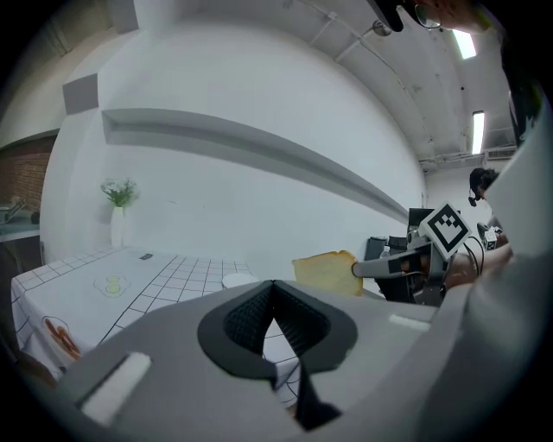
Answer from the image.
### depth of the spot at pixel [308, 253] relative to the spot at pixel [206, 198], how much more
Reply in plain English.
It's 0.273 m farther away.

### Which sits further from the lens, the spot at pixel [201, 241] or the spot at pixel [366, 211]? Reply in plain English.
I'd go with the spot at pixel [366, 211].

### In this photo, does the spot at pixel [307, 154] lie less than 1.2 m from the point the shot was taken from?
yep

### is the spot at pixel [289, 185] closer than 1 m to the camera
yep

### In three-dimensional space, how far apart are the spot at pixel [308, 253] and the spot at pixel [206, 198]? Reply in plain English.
About 0.759 m.

